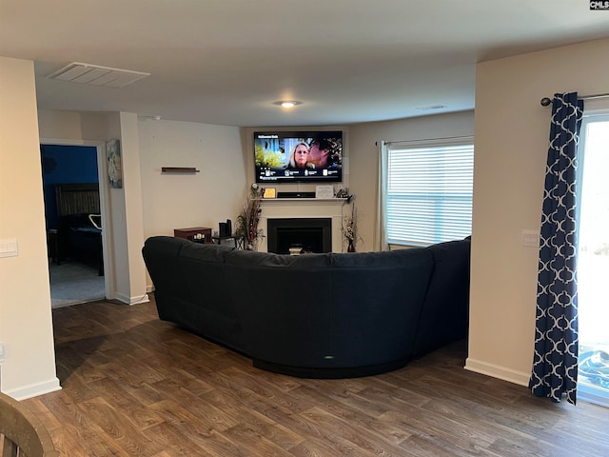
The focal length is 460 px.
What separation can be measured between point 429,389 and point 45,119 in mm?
5045

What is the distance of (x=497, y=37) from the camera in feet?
9.31

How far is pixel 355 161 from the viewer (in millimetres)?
7281

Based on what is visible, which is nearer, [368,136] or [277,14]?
[277,14]

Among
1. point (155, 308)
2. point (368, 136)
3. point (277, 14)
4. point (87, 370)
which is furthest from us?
point (368, 136)

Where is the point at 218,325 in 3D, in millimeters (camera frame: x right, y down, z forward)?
(-764, 857, 4059)

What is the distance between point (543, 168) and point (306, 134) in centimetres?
441

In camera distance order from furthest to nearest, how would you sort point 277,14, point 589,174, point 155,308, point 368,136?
point 368,136
point 155,308
point 589,174
point 277,14

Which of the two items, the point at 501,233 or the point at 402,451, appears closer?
the point at 402,451

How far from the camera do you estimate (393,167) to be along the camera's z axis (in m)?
6.93

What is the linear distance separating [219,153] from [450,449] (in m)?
5.47

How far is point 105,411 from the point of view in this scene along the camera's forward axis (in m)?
3.07

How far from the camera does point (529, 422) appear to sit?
2.84 meters

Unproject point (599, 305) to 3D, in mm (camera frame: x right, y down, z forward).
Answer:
(1981, 515, 3078)

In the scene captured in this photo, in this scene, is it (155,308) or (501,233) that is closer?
(501,233)

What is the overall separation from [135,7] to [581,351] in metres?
3.49

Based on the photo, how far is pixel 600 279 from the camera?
10.1ft

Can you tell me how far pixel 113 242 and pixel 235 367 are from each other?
308 centimetres

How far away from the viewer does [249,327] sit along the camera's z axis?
3652 mm

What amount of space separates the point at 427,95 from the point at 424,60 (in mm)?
1426

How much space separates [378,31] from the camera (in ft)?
8.86

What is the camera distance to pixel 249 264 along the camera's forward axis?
3477mm

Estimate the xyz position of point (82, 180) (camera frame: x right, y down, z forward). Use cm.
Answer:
(-459, -99, 945)
